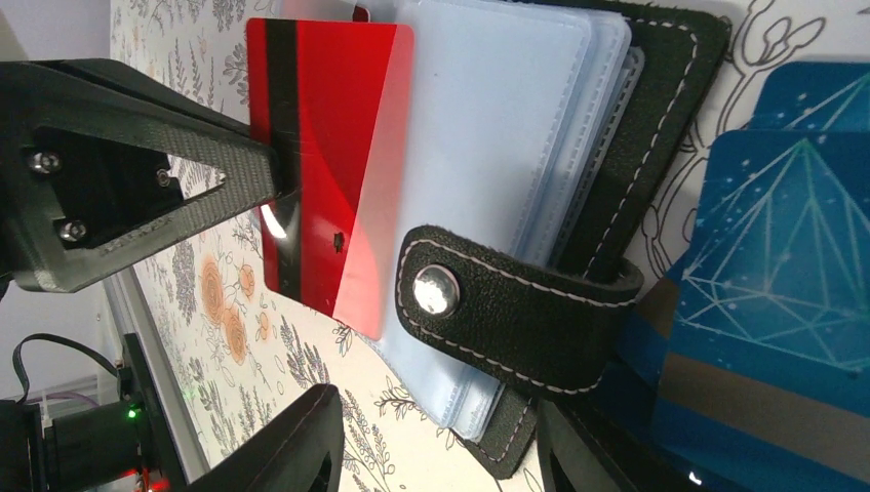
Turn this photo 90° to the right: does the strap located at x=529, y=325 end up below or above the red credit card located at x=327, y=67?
below
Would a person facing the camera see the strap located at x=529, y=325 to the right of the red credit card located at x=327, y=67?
no
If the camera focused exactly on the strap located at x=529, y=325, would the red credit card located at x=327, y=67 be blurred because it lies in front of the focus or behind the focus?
behind the focus
